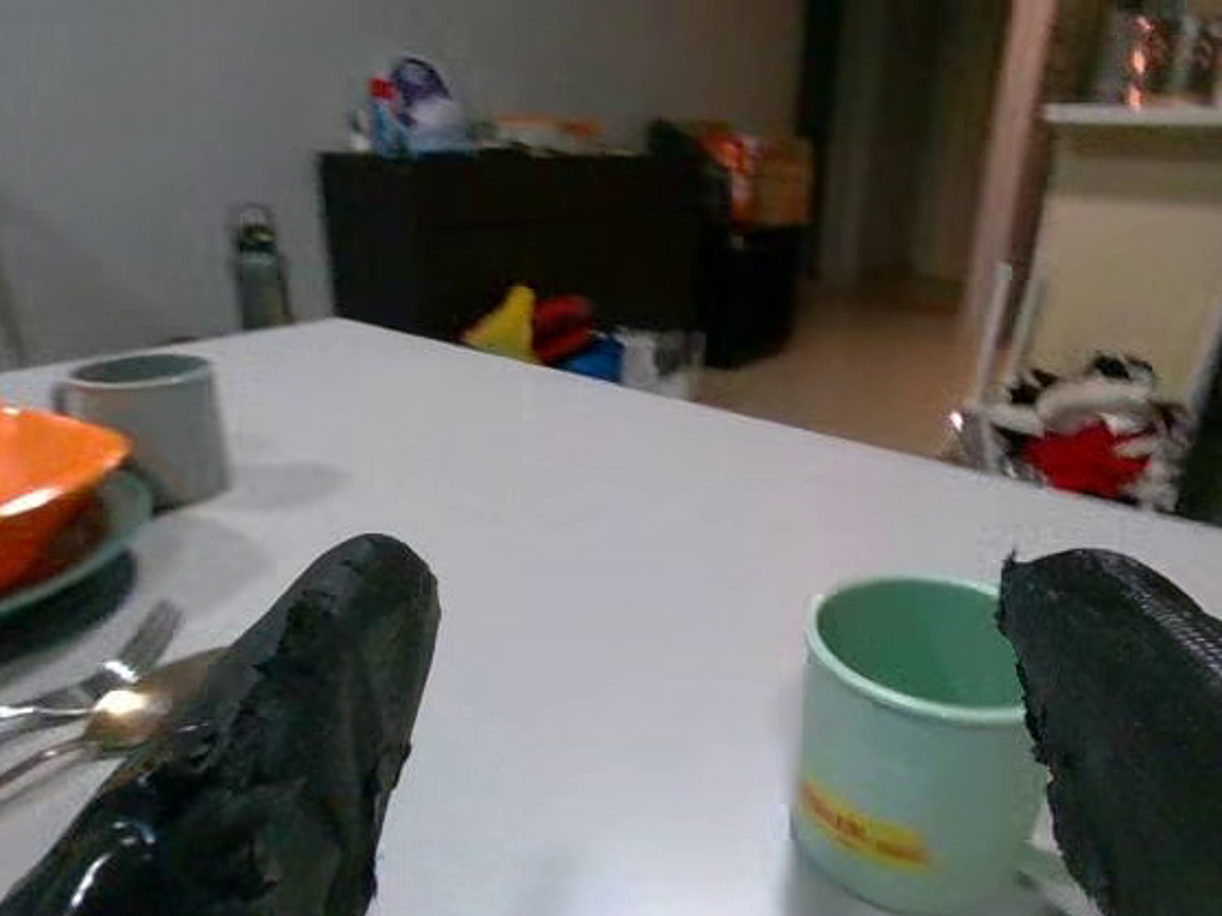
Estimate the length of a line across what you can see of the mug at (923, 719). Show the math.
True size ~ 10.3 cm
Edge pixels: (908, 914), (935, 580)
Size in pixels = sqrt((935 - 908)**2 + (914 - 580)**2) = 335 px
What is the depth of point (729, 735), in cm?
34.2
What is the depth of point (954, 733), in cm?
22.8
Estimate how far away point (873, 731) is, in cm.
24.0
